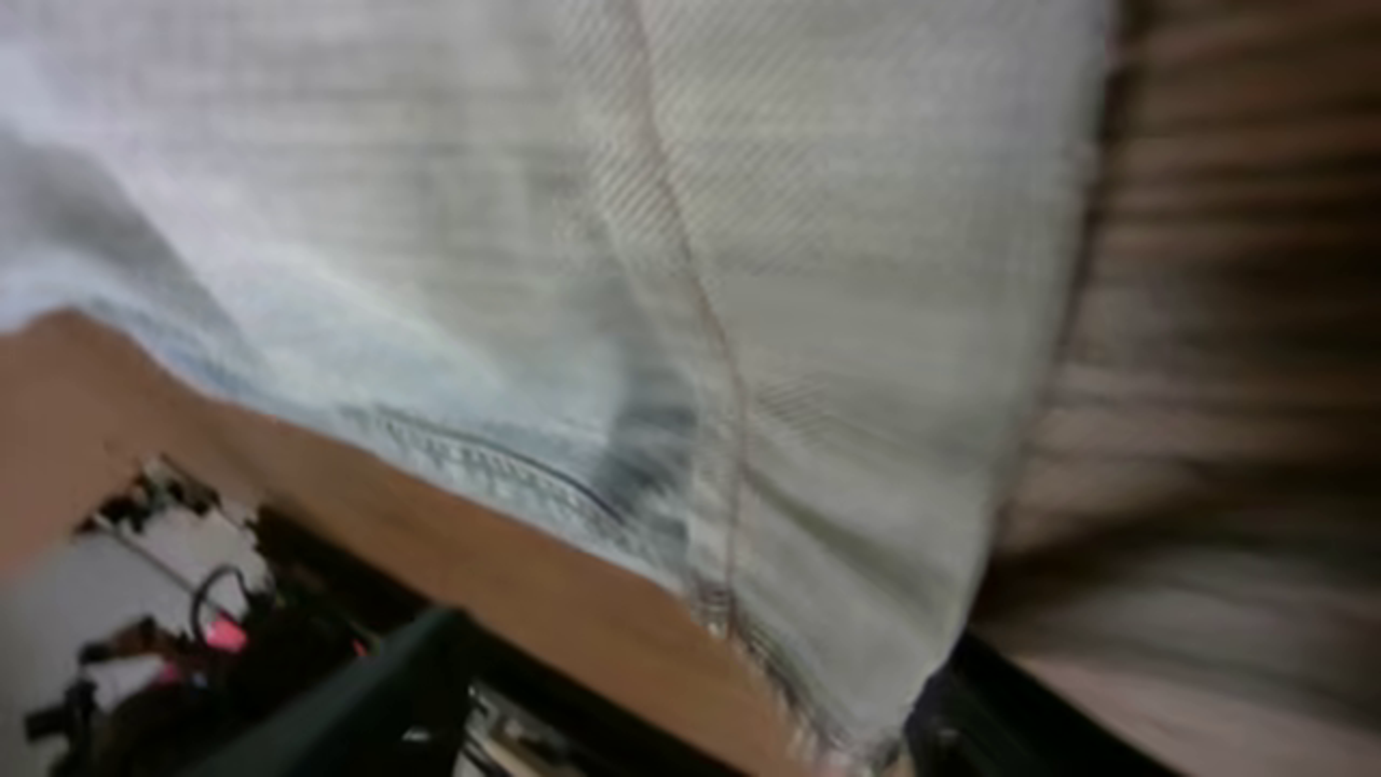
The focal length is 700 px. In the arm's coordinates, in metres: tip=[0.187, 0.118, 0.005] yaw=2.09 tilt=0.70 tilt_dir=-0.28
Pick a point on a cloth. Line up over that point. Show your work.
Cloth: at (626, 251)
Going straight down, the gripper lands at: (753, 526)
Offset right in the image: about -0.022 m
Offset up in the image: about 0.042 m
Image right, in the arm's axes = (cos(yaw), sin(yaw)) = (cos(2.09), sin(2.09)) = (-0.496, 0.868)
Image up, in the arm's axes = (-sin(yaw), cos(yaw)) = (-0.868, -0.496)
Move = offset right * image right + offset up * image up = -0.022 * (-0.496, 0.868) + 0.042 * (-0.868, -0.496) = (-0.026, -0.040) m
Target = tip + move = (0.187, 0.118) + (-0.026, -0.040) = (0.161, 0.078) m
Length of the move = sqrt((-0.026)^2 + (-0.040)^2) = 0.048 m
Already lined up (within 0.02 m)? 0.048 >= 0.02, so no
